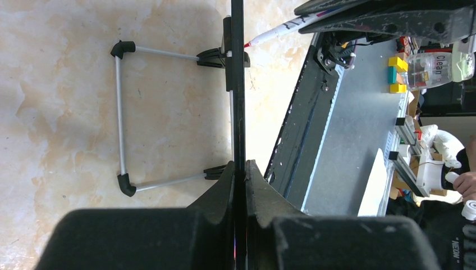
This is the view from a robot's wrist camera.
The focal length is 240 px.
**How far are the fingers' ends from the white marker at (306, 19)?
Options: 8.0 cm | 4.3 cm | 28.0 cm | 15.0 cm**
15.0 cm

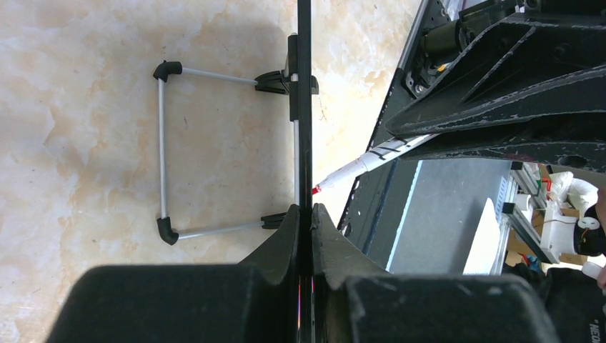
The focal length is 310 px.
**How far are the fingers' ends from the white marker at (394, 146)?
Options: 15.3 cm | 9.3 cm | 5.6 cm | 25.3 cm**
5.6 cm

